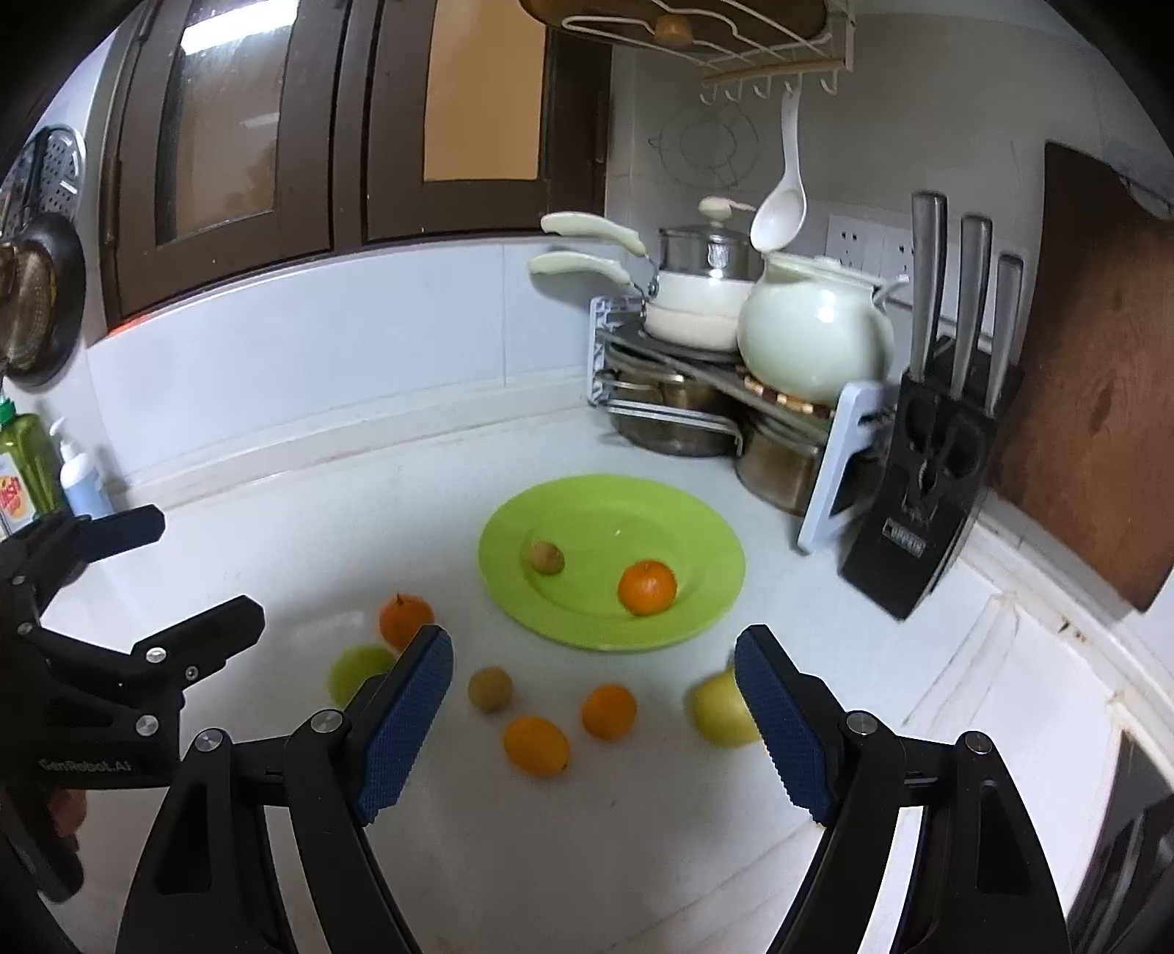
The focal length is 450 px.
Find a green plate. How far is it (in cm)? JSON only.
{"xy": [605, 521], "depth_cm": 42.4}
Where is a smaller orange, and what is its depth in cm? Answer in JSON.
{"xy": [609, 710], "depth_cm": 23.7}
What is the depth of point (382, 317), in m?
0.47
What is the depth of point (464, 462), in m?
0.52
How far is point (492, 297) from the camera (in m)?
0.53
